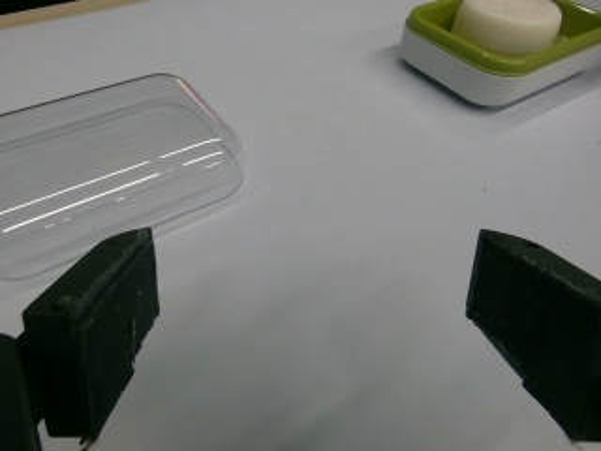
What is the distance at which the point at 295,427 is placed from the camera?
0.470 ft

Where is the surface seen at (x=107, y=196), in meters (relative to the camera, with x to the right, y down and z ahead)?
(-0.098, -0.015, 0.202)

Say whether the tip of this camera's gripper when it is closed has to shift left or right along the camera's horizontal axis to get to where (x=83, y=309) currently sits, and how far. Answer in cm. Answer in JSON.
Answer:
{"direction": "left", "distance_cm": 3.8}

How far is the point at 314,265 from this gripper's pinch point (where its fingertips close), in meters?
0.076

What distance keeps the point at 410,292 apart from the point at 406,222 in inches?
1.62

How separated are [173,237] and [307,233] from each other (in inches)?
2.53

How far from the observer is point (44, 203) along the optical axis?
19.6cm

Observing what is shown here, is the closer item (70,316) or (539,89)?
(70,316)

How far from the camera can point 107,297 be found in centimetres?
7.0

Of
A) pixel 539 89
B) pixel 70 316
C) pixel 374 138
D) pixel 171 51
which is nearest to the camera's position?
pixel 70 316

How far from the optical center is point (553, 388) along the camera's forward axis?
0.078 m

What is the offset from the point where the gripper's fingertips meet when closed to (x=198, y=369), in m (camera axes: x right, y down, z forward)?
(-0.042, 0.047, 0.040)

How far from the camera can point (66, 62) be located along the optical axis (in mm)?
287

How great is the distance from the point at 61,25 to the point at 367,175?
0.943 feet

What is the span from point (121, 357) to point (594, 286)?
0.087m

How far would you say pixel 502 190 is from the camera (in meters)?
0.230

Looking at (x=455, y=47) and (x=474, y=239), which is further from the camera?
(x=455, y=47)

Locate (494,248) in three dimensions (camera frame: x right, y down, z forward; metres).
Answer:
(0.042, 0.005, 0.091)

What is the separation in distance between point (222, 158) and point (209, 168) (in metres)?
0.010

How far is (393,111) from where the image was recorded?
272mm

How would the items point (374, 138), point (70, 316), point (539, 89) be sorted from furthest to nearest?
1. point (539, 89)
2. point (374, 138)
3. point (70, 316)

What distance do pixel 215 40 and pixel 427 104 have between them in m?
0.172

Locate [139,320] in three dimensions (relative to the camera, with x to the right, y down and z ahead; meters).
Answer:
(-0.034, 0.020, 0.085)

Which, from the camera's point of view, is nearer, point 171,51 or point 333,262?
point 333,262

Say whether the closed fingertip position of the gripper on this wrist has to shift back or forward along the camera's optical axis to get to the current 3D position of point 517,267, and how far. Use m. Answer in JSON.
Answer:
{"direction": "back", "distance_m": 0.029}

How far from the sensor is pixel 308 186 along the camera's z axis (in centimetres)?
22.2

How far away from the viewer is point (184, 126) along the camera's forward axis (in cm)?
23.8
